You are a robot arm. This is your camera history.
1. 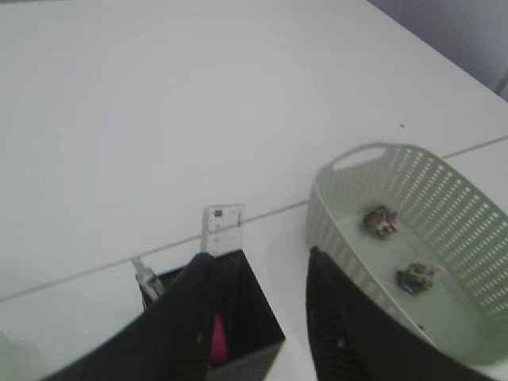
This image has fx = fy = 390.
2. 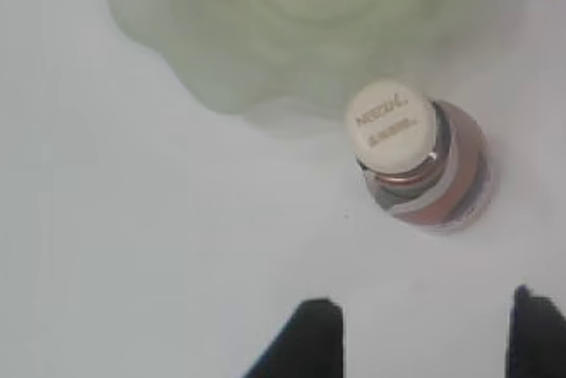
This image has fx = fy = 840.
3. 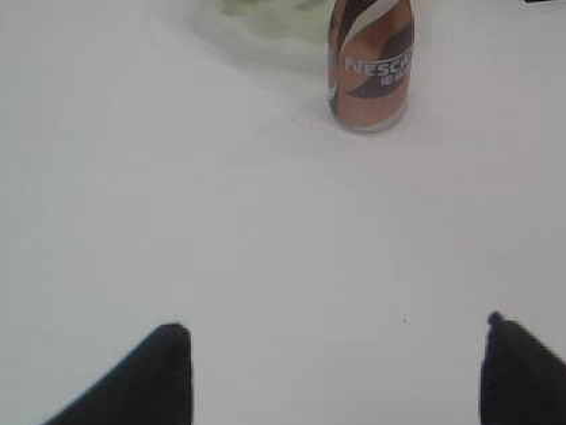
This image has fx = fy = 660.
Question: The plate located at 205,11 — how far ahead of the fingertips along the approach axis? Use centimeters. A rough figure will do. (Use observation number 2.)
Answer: ~36 cm

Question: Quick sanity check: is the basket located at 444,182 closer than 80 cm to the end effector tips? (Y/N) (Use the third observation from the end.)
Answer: Y

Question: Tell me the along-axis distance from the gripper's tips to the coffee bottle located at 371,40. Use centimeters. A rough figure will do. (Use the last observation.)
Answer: ~33 cm

